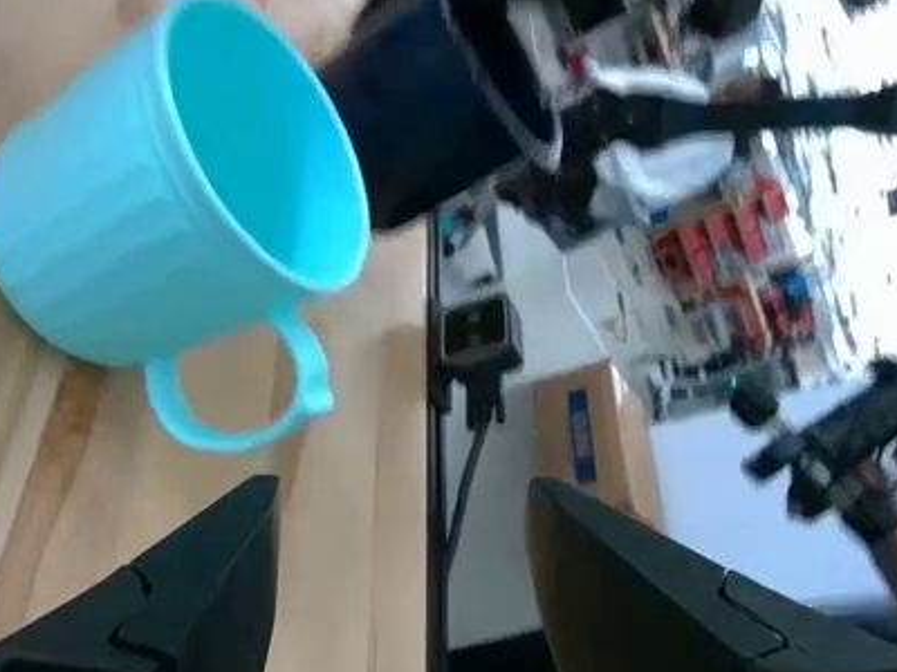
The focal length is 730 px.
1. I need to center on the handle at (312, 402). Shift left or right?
Left.
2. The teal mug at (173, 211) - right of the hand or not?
No.
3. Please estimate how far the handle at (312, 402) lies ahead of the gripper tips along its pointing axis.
9.2 centimetres.
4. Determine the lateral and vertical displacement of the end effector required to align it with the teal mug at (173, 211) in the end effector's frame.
5.2 centimetres to the left, 3.6 centimetres up.
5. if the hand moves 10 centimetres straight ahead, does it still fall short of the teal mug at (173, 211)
No.
